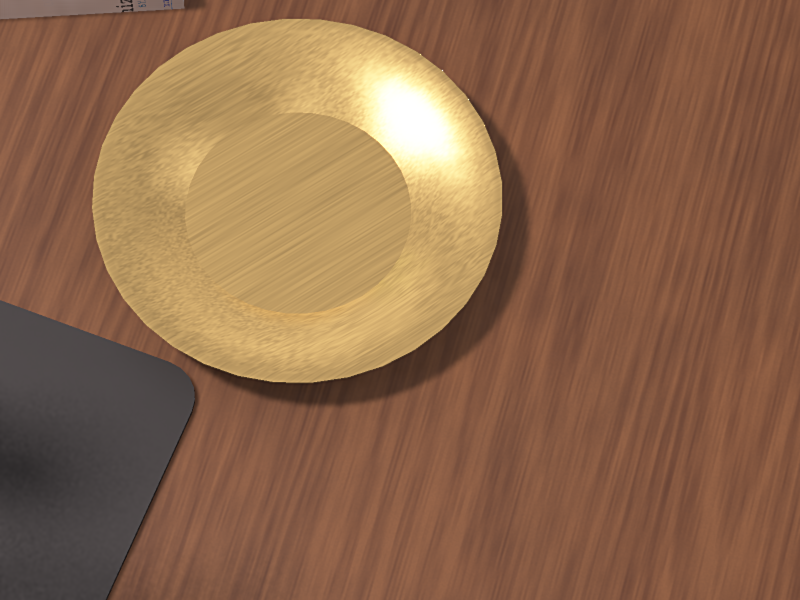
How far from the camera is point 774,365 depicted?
0.944 m

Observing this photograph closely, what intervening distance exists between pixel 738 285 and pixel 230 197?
182 mm

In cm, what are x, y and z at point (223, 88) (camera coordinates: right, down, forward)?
(-6.3, -7.6, 97.5)

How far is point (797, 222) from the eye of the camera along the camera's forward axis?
0.968m

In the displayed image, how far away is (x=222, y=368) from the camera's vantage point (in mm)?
922

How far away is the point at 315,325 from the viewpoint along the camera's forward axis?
3.081 ft

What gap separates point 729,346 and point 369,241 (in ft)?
0.430

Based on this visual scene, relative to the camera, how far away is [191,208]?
96.2 cm

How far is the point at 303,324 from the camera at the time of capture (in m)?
0.940

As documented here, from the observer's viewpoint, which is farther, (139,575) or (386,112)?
(386,112)

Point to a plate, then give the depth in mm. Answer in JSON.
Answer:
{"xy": [297, 200], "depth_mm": 964}

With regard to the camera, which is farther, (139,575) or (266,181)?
(266,181)

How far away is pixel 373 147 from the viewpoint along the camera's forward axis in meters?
0.974

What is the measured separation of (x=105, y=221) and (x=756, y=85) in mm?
242

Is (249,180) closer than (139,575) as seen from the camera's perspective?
No

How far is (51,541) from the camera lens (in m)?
0.910

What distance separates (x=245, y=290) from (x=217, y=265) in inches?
0.55

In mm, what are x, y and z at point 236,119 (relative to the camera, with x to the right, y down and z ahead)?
(-59, -65, 976)
